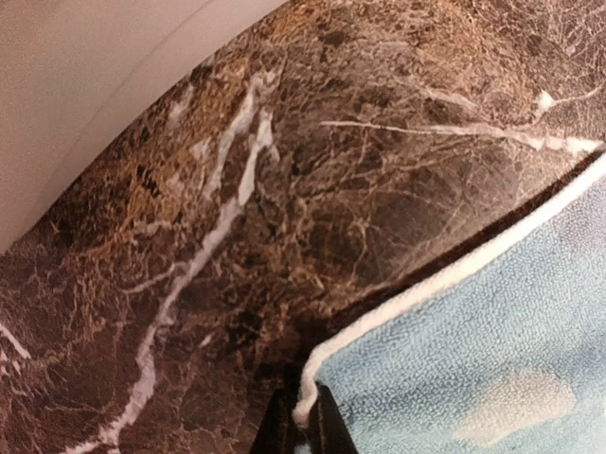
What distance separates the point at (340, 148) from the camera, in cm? Looks like 9 cm.
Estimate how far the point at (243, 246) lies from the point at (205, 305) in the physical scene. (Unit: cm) The distance is about 2 cm.
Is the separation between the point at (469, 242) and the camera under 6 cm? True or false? False.
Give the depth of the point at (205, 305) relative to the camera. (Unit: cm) It's roughly 9 cm from the lens.
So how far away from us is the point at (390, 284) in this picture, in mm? Somewhere near 91 mm.
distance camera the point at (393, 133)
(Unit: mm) Somewhere near 87 mm.
